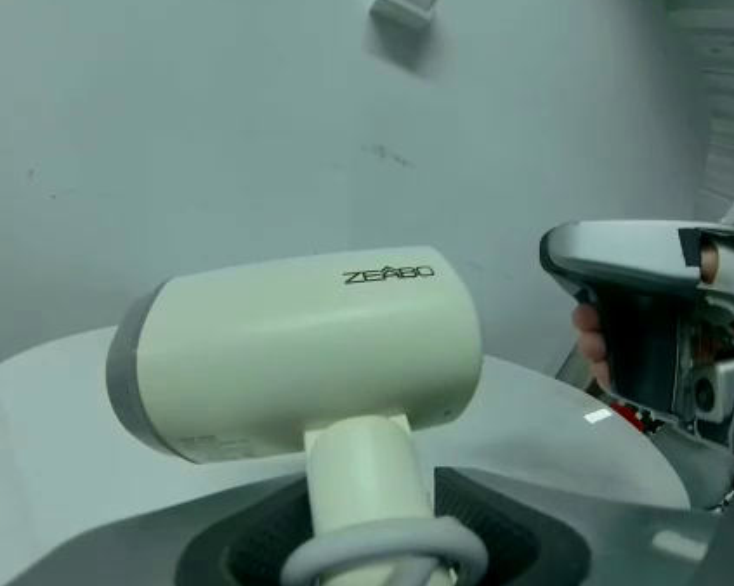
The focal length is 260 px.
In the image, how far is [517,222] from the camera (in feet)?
1.76

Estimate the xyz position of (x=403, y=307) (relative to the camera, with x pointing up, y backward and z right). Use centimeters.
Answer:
(-0.4, -7.6, 1.1)

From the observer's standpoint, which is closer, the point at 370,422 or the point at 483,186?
the point at 370,422

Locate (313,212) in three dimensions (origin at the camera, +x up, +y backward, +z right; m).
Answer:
(0.125, -0.401, -0.082)

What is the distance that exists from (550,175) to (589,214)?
8.86 inches

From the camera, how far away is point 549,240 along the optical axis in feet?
0.39

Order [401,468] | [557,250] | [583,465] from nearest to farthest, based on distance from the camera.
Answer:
[401,468], [557,250], [583,465]

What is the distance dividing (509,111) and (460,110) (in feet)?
0.38

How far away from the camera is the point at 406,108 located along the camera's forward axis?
0.38 metres

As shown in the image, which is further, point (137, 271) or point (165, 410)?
point (137, 271)

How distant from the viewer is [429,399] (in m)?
0.08

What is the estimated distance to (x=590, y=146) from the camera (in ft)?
1.70

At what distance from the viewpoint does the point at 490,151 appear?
45.3cm

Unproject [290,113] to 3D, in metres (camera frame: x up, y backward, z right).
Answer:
(0.256, -0.338, -0.107)

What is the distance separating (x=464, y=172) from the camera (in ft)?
1.49

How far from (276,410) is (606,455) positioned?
2.041 feet

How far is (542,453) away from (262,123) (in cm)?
63.5

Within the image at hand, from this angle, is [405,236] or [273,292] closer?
[273,292]

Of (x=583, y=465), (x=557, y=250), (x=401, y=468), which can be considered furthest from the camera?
(x=583, y=465)

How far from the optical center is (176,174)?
1.033ft

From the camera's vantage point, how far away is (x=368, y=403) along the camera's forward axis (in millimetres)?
74

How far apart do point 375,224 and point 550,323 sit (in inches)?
26.35
